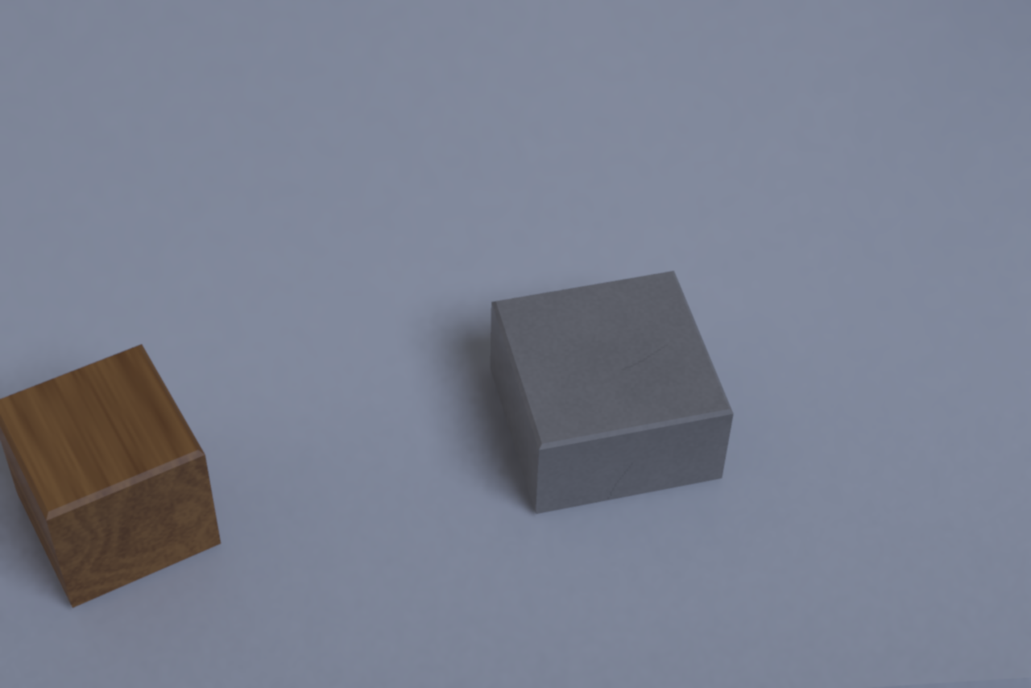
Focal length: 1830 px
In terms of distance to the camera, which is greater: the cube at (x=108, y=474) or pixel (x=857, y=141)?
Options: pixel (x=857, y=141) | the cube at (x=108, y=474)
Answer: pixel (x=857, y=141)
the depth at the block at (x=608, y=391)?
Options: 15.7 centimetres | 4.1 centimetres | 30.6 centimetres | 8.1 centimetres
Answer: 30.6 centimetres
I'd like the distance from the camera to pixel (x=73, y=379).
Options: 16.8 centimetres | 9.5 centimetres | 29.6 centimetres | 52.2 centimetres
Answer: 29.6 centimetres
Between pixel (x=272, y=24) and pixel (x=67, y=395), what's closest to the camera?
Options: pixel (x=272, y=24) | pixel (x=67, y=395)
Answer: pixel (x=67, y=395)
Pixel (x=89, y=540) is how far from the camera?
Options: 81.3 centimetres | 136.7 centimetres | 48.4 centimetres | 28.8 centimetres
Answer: 28.8 centimetres
